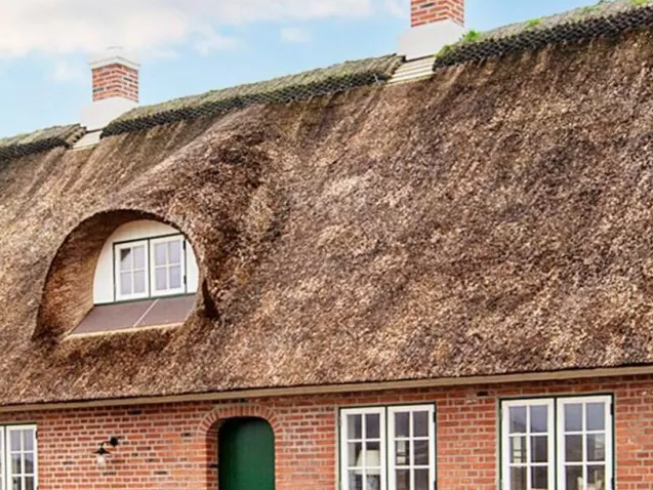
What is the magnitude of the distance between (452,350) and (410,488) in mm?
1794

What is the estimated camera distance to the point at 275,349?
1471cm

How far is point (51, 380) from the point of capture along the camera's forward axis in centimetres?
1631

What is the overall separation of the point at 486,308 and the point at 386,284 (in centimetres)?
140

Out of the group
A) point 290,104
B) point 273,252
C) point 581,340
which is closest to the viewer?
point 581,340

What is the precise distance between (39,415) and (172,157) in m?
3.91

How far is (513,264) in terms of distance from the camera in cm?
1406

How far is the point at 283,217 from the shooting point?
16799mm

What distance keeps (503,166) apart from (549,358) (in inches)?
133

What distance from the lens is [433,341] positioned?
1366 cm

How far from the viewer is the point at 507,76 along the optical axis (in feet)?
56.4

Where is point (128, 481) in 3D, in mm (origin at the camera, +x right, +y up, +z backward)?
(-2418, -2899, -16049)

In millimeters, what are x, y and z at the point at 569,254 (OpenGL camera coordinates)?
(2425, -111, -13835)

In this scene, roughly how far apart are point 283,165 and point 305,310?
10.9 ft

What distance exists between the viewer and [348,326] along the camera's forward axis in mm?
14415

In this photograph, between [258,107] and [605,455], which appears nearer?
[605,455]

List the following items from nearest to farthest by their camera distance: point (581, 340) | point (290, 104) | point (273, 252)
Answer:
point (581, 340) < point (273, 252) < point (290, 104)

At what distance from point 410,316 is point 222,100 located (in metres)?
6.84

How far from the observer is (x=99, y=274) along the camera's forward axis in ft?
58.4

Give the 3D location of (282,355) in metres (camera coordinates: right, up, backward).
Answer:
(-0.48, -1.21, -14.56)

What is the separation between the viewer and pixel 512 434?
13.7 meters

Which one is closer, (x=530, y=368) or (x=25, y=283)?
(x=530, y=368)

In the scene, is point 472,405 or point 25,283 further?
point 25,283
